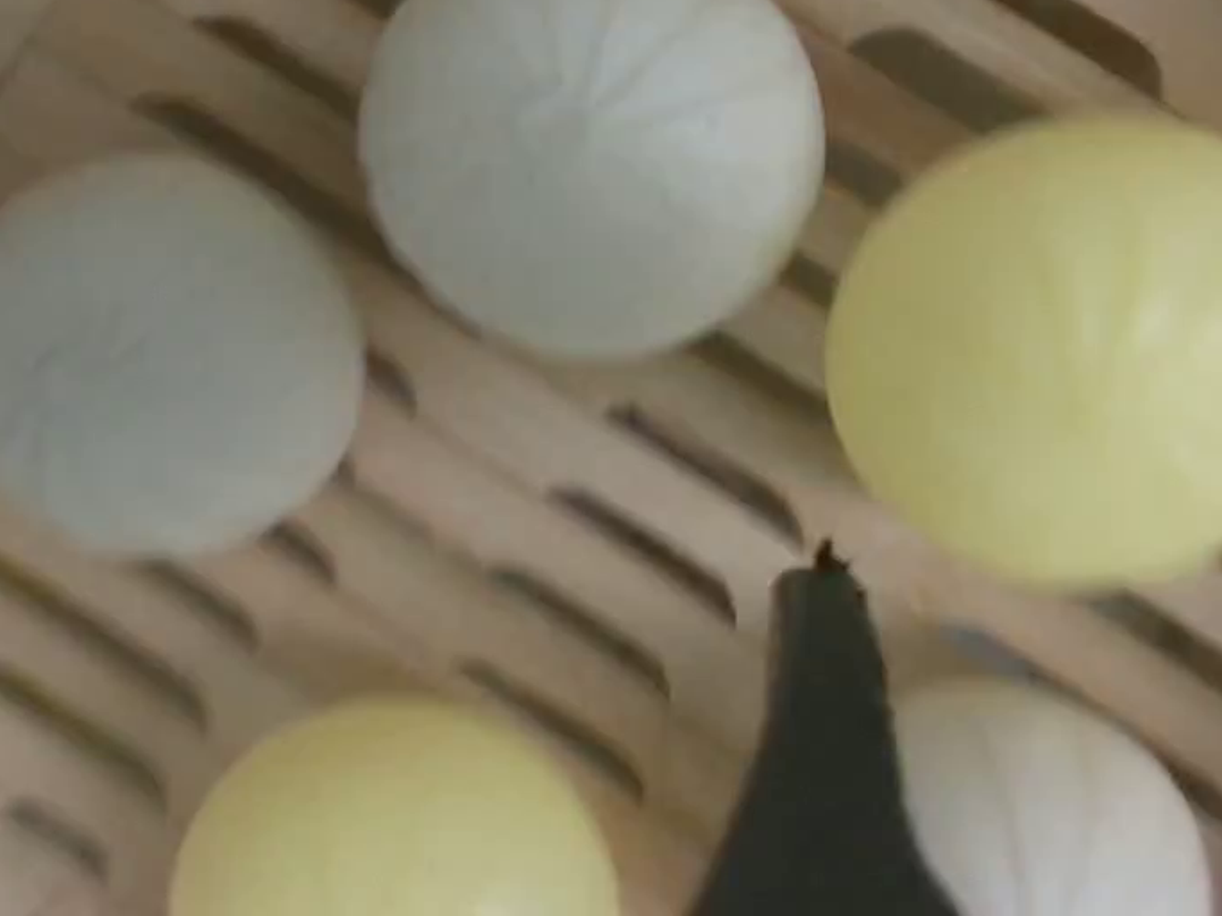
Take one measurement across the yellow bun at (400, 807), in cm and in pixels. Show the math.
True size ≈ 4.8 cm
Edges: (201, 807), (585, 807)
Size in pixels = 585 - 201 = 384 px
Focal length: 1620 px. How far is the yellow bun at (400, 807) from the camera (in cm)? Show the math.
Depth = focal length * true size / size in pixels = 1620 * 4.8 / 384 = 20.2 cm
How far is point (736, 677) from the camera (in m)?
0.213
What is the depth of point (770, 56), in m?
0.173
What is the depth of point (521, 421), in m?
0.214
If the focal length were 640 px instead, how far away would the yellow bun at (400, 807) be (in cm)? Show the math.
Depth = focal length * true size / size in pixels = 640 * 4.8 / 384 = 8.0 cm
